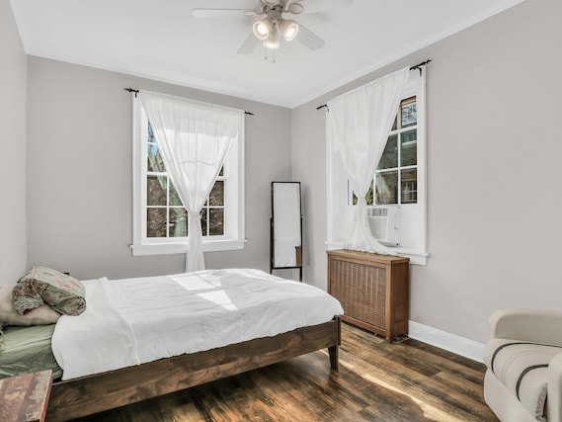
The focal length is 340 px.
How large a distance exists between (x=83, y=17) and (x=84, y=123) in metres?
1.12

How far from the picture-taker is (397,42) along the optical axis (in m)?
3.06

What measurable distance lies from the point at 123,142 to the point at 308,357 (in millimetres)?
2862

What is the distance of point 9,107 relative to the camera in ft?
8.30

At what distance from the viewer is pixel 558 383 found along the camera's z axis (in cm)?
131

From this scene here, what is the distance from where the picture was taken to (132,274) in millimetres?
3766

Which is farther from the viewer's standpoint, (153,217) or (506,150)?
(153,217)

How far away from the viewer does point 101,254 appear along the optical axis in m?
3.60

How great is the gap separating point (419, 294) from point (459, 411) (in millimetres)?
1223

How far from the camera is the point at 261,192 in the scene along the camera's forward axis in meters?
4.60

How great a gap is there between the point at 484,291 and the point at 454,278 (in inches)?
9.9

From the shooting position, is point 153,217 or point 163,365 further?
point 153,217

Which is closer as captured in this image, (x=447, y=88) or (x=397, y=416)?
(x=397, y=416)

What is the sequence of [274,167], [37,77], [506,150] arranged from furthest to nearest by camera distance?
[274,167]
[37,77]
[506,150]

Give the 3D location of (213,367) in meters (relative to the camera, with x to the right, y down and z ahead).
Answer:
(-0.41, 0.95, 2.10)

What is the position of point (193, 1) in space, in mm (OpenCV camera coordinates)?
(-628, -1503, 2486)

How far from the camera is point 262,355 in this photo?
2.26m

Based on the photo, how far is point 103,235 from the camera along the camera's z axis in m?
3.61

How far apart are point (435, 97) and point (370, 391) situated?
2431 mm

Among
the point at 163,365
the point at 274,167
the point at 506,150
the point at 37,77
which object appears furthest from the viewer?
the point at 274,167

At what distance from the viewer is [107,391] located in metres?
1.80

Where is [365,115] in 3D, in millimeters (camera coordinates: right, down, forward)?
(886, -995, 3536)

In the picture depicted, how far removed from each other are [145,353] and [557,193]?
2729mm
